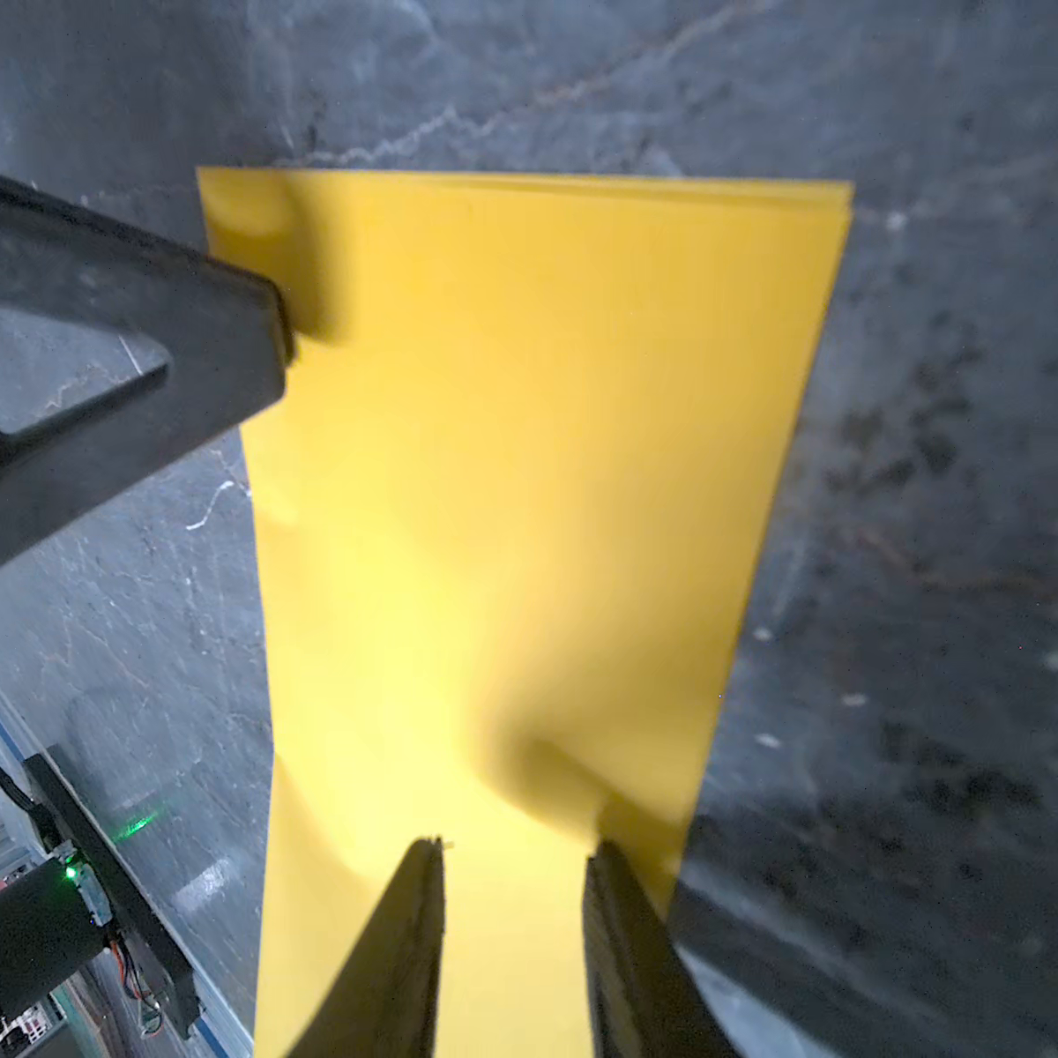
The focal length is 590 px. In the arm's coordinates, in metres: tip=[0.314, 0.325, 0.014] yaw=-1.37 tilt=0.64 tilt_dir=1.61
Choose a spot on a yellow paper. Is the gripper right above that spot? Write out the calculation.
Yellow paper: at (515, 457)
Going straight down, the gripper lands at: (537, 836)
Error right in the image ~ -0.004 m
Error up in the image ~ 0.061 m
Image right, in the arm's axes = (cos(yaw), sin(yaw)) = (cos(-1.37), sin(-1.37)) = (0.199, -0.980)
Image up, in the arm's axes = (-sin(yaw), cos(yaw)) = (0.980, 0.199)
Move = error right * image right + error up * image up = -0.004 * (0.199, -0.980) + 0.061 * (0.980, 0.199) = (0.059, 0.016) m
Goal = tip + move = (0.314, 0.325) + (0.059, 0.016) = (0.373, 0.341) m
Length of the move = sqrt(0.059**2 + 0.016**2) = 0.061 m
Lined up (within 0.02 m)? 0.061 >= 0.02, so no
